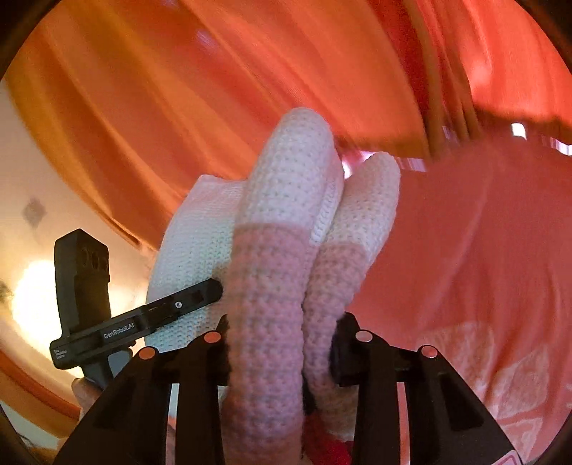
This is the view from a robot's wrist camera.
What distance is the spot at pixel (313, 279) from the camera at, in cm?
9.5 cm

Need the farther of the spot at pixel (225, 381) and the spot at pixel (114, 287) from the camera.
the spot at pixel (114, 287)

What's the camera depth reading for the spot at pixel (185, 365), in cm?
6.2 cm

